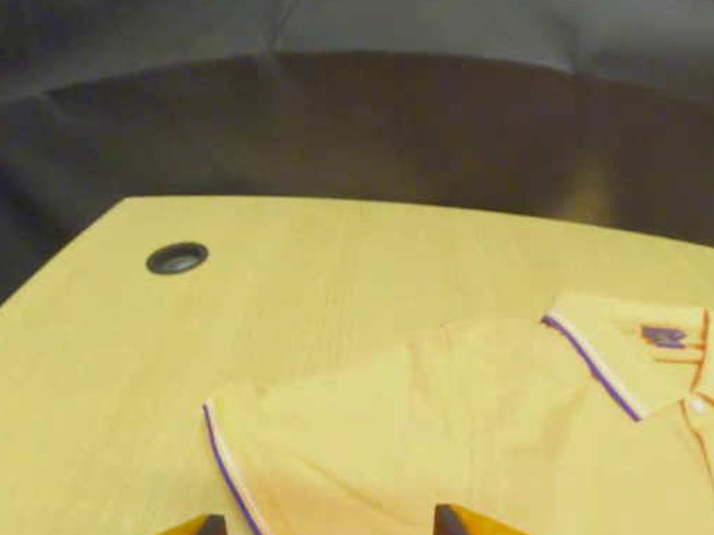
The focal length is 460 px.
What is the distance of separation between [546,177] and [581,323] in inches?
9.39

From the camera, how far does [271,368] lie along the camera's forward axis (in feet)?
0.929

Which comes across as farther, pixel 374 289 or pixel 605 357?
pixel 374 289

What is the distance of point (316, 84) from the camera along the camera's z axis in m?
0.475

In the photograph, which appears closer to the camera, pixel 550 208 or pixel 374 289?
pixel 374 289

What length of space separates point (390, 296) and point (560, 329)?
0.449 ft

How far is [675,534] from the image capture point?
15.8cm

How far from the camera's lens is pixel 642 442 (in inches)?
8.70

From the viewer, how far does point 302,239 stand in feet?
1.448

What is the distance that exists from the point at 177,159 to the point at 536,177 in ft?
1.433

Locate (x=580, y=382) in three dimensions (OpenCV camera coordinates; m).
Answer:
(0.153, 0.083, 0.271)

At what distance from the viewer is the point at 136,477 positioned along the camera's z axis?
0.201m

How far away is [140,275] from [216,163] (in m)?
0.219

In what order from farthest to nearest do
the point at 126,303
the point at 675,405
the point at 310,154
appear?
the point at 310,154 → the point at 126,303 → the point at 675,405

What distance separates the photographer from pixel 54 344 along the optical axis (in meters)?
0.295

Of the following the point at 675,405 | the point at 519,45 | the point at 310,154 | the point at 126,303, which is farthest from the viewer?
the point at 310,154

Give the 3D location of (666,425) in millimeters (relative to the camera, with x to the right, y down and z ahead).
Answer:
(209, 108, 231)

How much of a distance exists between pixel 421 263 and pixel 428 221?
0.098 metres

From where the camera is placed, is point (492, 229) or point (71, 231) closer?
point (492, 229)

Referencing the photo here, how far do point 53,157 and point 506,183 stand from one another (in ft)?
2.025

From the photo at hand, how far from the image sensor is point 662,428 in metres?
0.230

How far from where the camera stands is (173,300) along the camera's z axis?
1.147ft

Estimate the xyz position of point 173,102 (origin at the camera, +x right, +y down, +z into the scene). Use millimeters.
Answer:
(-221, -242, 500)
